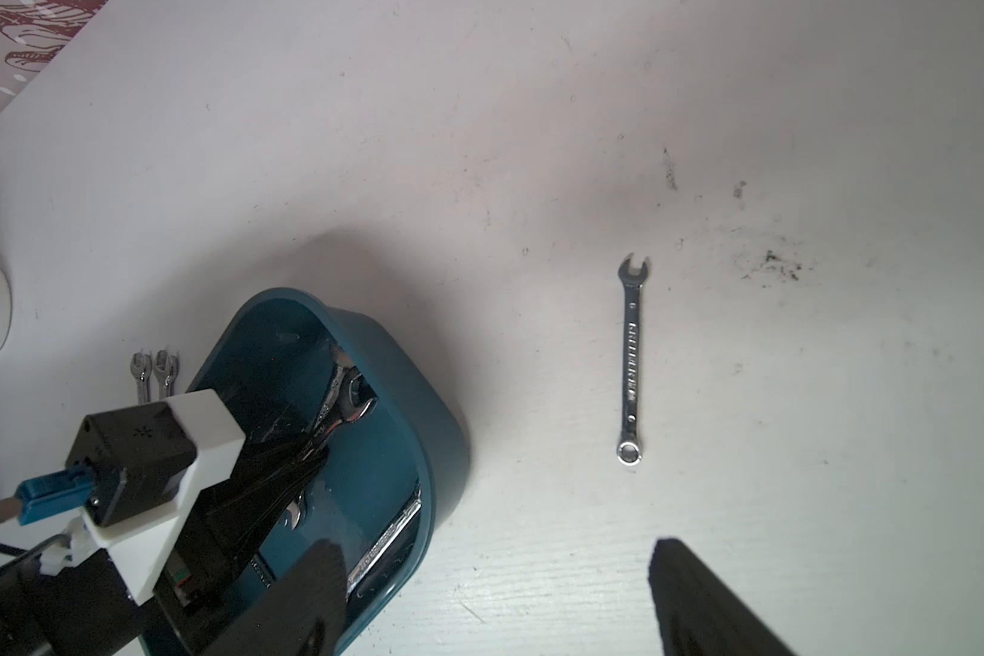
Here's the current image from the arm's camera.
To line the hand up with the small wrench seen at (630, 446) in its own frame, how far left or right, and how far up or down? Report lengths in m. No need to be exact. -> right: 0.07 m, down: 0.06 m
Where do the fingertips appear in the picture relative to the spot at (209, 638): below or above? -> above
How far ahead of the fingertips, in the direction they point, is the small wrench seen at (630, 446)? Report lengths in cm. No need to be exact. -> 10 cm
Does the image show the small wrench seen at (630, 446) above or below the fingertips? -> above
